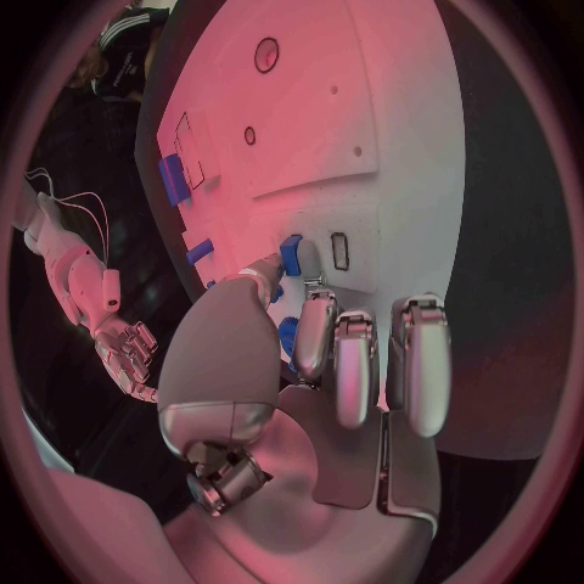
small blue peg position in the image ... column 291, row 254
the spot at pixel column 157, row 304 distance from viewpoint ... 906 mm
